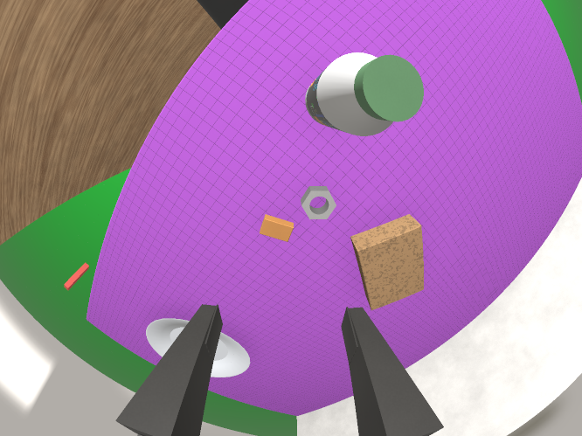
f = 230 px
greater camera distance (the bottle near (x=374, y=92), the plate near (x=225, y=355)): plate
how much farther point (x=320, y=306) is than point (x=211, y=85) (millimeters): 130
d(point (x=320, y=306), the nut near (x=320, y=211)) (millimeters): 159
the box near (x=391, y=260) z-depth (millimeters): 257
straight-line distance the box near (x=391, y=260) to the block near (x=276, y=228) (millimeters): 140
